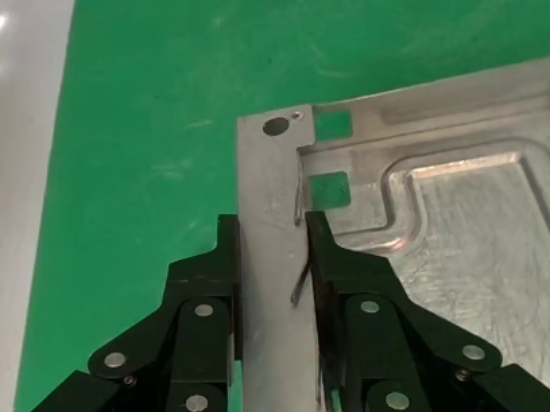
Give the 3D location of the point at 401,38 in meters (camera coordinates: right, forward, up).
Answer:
(0.045, 0.218, 0.061)

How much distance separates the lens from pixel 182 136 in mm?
236

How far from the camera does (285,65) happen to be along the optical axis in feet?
0.760

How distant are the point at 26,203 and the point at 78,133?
0.158 m

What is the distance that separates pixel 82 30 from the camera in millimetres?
283

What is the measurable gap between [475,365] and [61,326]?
168 millimetres

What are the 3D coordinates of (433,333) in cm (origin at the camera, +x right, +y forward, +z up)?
(3.0, 11.5, -2.5)

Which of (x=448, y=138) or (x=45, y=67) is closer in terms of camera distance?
(x=448, y=138)

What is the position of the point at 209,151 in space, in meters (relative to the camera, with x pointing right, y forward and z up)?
(-0.026, 0.229, 0.021)

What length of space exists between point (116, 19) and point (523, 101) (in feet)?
0.612

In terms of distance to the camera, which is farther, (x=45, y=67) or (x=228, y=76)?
(x=45, y=67)

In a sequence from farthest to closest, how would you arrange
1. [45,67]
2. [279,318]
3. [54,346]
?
1. [45,67]
2. [54,346]
3. [279,318]

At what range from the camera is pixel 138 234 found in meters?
0.226

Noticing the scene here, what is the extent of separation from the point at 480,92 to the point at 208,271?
10.3 centimetres

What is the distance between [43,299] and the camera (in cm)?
23.1

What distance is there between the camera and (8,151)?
0.415m

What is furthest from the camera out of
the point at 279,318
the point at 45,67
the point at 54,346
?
the point at 45,67

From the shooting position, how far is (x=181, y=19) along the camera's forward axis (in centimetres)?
26.1

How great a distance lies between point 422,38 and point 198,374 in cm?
15.9

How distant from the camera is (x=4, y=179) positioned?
0.406 meters

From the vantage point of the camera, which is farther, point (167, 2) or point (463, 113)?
point (167, 2)

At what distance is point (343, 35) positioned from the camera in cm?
22.7

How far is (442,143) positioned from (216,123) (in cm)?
8.9
